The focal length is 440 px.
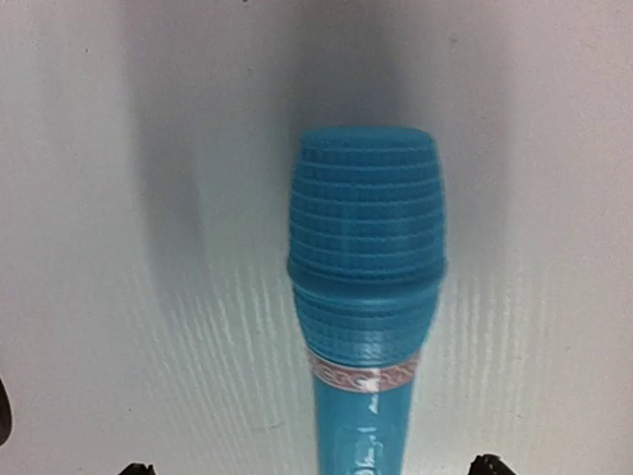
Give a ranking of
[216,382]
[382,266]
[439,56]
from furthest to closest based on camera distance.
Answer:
[216,382] → [439,56] → [382,266]

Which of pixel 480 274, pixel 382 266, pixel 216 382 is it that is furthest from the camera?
pixel 216 382

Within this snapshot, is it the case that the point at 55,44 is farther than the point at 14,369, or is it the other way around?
the point at 14,369

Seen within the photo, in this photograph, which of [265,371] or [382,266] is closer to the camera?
[382,266]

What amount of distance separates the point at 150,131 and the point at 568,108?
5.53 inches

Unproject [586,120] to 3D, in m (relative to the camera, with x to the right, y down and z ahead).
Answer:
(0.091, -0.041, 0.127)

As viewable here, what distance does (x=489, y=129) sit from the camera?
0.131m

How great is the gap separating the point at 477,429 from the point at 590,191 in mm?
107

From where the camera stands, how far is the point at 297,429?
0.172 m

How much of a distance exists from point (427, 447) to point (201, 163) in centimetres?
14.7

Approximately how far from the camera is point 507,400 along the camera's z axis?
0.529ft

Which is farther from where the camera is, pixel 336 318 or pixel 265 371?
pixel 265 371

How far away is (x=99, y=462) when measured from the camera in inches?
7.55

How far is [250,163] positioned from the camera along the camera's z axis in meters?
0.140

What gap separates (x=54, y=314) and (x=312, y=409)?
11.8 cm

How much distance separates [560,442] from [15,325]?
0.260 metres

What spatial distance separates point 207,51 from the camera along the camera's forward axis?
13.0 centimetres

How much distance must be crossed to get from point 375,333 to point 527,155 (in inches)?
3.10

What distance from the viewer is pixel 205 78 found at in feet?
0.436

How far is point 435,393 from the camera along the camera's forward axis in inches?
6.38

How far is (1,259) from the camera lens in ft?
0.521

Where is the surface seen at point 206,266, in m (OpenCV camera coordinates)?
(-0.039, 0.010, 0.152)

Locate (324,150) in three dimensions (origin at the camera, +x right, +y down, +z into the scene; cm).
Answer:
(0.2, -2.1, 10.5)
